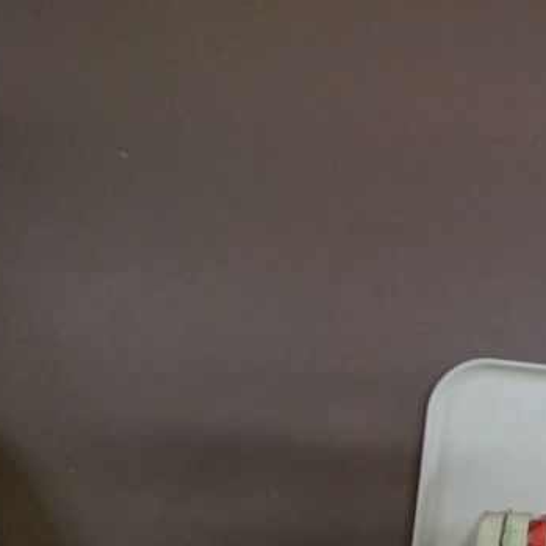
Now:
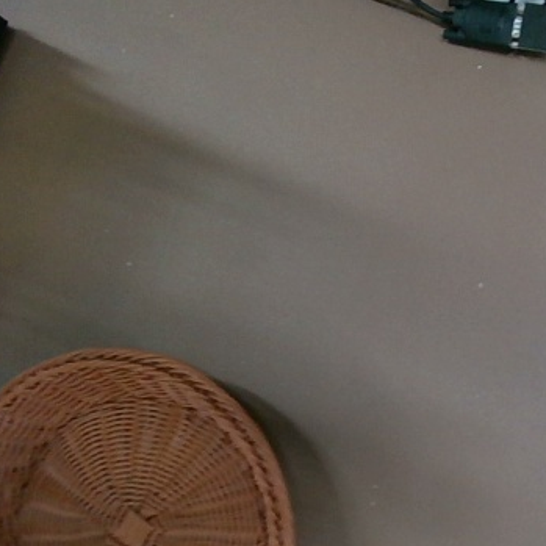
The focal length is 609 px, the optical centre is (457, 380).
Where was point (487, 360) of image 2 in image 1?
[161, 247]
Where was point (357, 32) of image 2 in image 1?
out of view
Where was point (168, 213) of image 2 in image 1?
out of view
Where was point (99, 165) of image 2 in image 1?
out of view
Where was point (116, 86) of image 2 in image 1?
out of view
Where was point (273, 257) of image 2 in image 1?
out of view
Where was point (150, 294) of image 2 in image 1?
out of view
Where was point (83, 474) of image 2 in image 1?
out of view
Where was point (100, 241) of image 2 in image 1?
out of view
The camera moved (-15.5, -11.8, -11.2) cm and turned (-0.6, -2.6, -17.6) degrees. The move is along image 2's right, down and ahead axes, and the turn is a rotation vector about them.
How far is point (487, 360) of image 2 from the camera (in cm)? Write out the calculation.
Match in image 1: (161, 247)
Lens distortion: small
With the camera's turn undone = (161, 247) rotated by (0.6, 2.6, 17.6) degrees = (247, 165)
Disparity in x = 247 - 487 = -240 px
Pixels from centre = 247 - 457 = -210 px
Depth = (focal length * move right - pixels from centre * move ahead) / disparity = (609 * (-15.5) - (-210) * (-11.2)) / (-240) = (-9439.5 - 2352) / (-240) = -11791.5 / (-240) = 49.1 cm
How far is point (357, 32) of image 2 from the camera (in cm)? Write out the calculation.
Match in image 1: out of view, so can't triangulate
Depth by eye ~ 50.6 cm
